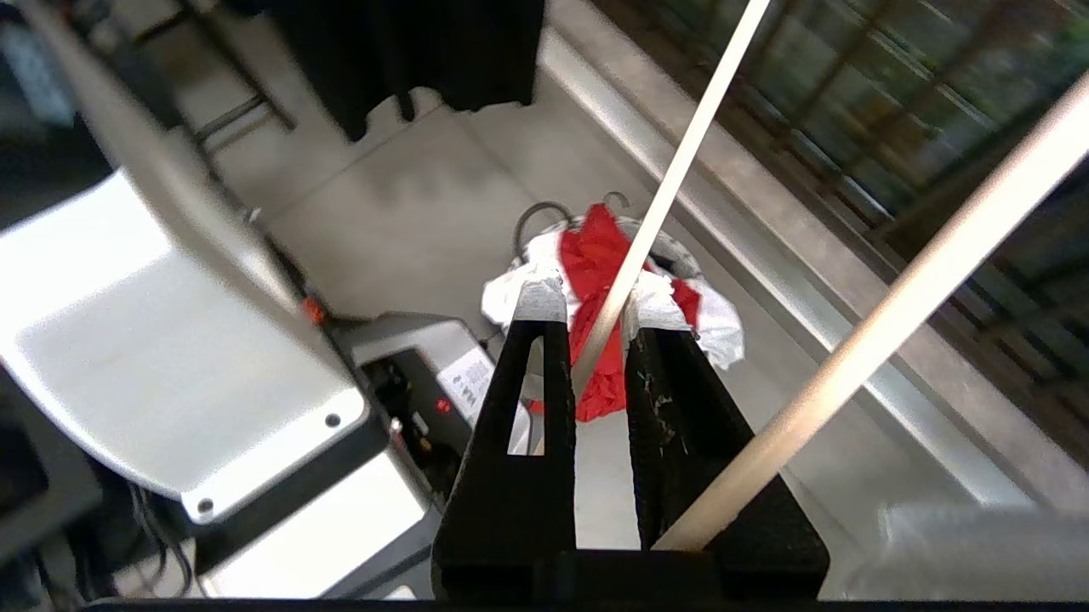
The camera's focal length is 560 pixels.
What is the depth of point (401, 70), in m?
0.785
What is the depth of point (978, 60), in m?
0.728
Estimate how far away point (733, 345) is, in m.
0.964
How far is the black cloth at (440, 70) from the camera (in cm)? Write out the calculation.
Real size ≈ 33.0 cm
Opposite edges: (303, 70), (534, 70)
Apparent size = 534 - 303 = 231 px
Depth = focal length * real size / apparent size = 560 * 33.0 / 231 = 80.0 cm
